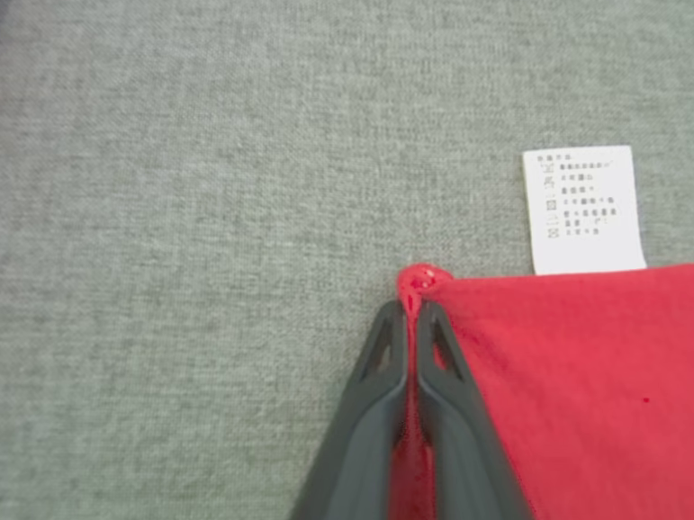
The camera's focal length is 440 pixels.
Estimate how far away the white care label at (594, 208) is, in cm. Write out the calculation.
Physical size ~ 2.6 cm
Edge pixels: (528, 215), (638, 204)
Size in the image = sqrt((638 - 528)**2 + (215 - 204)**2) = 111 px
Depth = focal length * physical size / size in the image = 440 * 2.6 / 111 = 10.3 cm
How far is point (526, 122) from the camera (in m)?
0.104
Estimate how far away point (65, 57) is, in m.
0.101
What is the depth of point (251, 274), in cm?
9.1
